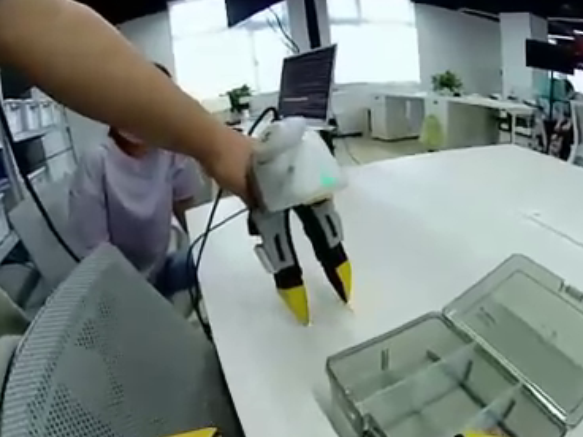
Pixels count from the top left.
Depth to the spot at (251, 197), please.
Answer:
About 0.32 meters
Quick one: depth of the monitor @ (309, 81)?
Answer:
About 0.96 meters
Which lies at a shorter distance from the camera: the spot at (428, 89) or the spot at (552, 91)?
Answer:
The spot at (552, 91)
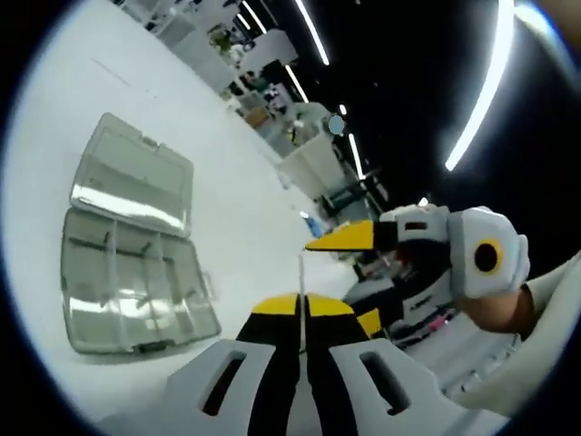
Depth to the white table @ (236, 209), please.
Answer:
About 0.46 meters
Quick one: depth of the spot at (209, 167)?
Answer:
About 0.45 meters
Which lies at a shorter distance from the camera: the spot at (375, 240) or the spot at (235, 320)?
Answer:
The spot at (375, 240)
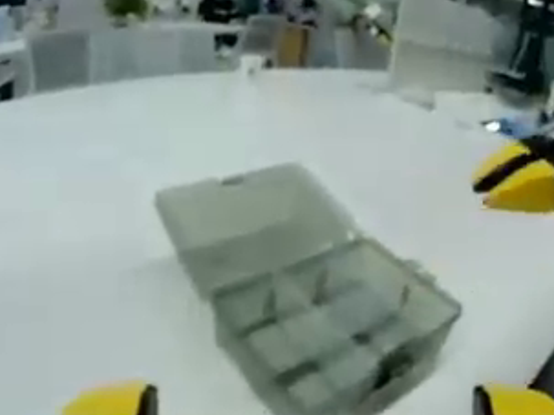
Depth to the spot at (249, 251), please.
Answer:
About 0.33 meters
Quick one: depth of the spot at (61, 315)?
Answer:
About 0.30 meters
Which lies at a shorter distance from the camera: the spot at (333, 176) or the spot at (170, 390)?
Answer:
The spot at (170, 390)
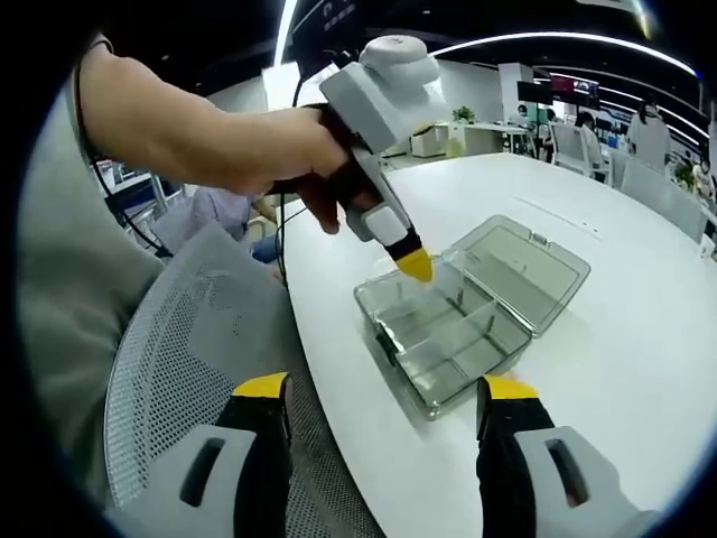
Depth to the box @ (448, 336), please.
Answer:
About 0.20 meters
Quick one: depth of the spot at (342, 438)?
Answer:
About 0.17 meters
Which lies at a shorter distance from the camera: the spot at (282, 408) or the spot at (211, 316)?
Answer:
The spot at (282, 408)
